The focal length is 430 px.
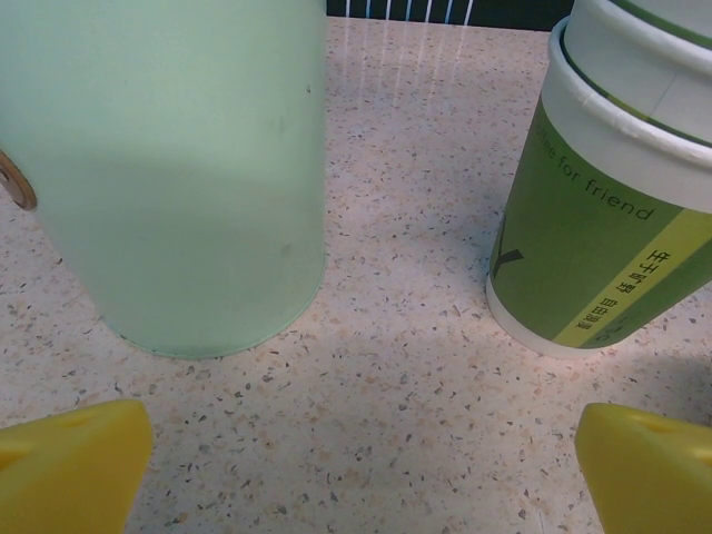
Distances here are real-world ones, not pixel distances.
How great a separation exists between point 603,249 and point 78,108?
0.455 ft

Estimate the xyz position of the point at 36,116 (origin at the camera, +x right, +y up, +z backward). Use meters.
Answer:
(-0.068, 0.032, -0.091)

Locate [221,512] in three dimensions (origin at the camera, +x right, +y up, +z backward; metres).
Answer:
(-0.043, -0.080, -0.139)

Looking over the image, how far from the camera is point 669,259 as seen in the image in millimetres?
119

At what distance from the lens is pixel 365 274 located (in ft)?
0.673

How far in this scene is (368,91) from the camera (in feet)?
1.026

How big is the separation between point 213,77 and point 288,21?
2.2 cm

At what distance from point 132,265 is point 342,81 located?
24.1 centimetres

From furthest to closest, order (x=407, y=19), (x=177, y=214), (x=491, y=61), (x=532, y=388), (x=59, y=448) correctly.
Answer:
1. (x=407, y=19)
2. (x=491, y=61)
3. (x=532, y=388)
4. (x=177, y=214)
5. (x=59, y=448)

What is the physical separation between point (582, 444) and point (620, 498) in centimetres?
1.4

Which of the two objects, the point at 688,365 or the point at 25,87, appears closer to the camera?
the point at 25,87

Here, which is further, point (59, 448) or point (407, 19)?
point (407, 19)

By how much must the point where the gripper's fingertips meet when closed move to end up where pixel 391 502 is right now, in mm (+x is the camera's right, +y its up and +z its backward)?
(10, -45, -51)

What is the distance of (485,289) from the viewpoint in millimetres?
200

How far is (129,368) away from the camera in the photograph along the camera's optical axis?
0.168 meters

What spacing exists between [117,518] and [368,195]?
189 mm

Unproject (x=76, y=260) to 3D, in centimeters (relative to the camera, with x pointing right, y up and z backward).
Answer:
(-8.9, 0.2, -13.6)

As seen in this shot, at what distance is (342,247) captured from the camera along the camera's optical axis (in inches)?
8.47

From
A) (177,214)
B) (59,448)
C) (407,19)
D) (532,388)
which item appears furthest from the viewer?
(407,19)

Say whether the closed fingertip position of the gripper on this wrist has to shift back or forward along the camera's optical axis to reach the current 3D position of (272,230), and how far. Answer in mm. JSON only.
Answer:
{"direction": "forward", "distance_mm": 46}

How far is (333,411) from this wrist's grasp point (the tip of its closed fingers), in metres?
0.073

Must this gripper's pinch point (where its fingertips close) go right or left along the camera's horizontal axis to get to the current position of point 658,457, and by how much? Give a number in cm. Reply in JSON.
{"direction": "right", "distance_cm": 4.8}

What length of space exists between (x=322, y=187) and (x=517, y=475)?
12.5cm

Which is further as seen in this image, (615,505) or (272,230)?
(272,230)

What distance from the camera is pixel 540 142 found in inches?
5.18

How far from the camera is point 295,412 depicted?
0.162m

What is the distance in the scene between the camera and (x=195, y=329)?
0.158 metres
